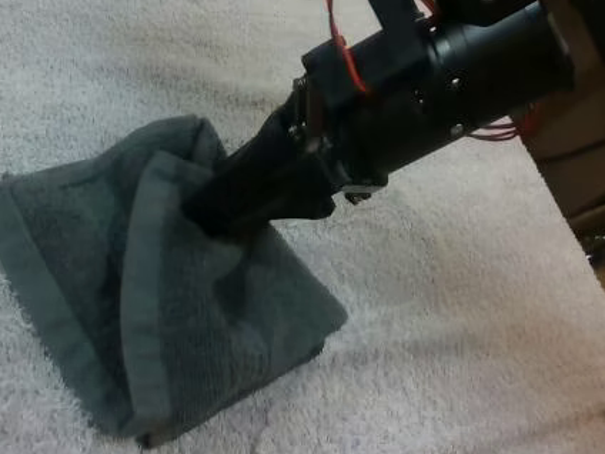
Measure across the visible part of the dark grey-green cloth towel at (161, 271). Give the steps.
Physical size: about 12.4 cm
Endpoints: (95, 158), (236, 400)
Apparent size = sqrt((236 - 95)^2 + (400 - 158)^2) = 280 px
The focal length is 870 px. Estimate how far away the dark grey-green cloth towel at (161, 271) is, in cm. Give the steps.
Depth = focal length * physical size / apparent size = 870 * 12.4 / 280 = 38.5 cm
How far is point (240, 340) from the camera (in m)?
0.37
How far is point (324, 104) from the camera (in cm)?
33.8
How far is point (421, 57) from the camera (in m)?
0.32
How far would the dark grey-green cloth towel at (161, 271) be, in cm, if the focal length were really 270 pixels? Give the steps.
Depth = focal length * physical size / apparent size = 270 * 12.4 / 280 = 12.0 cm
